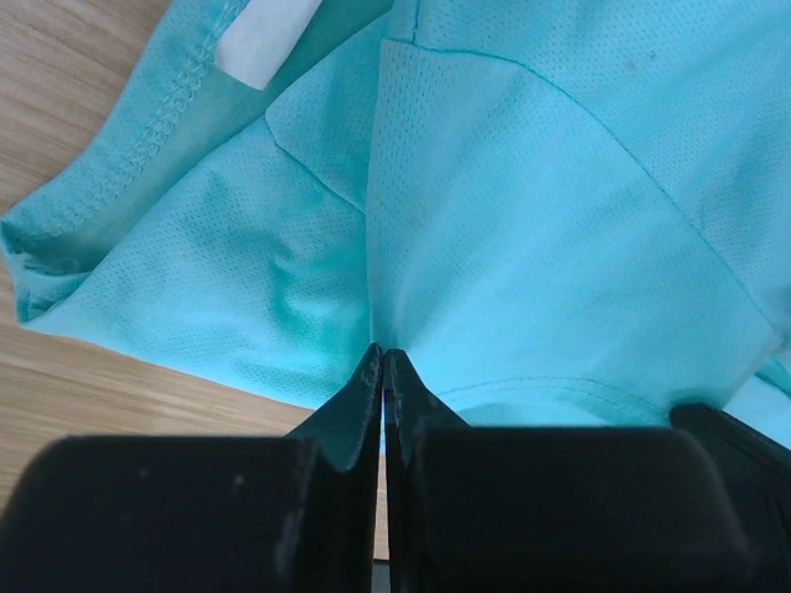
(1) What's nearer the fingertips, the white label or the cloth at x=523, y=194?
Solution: the cloth
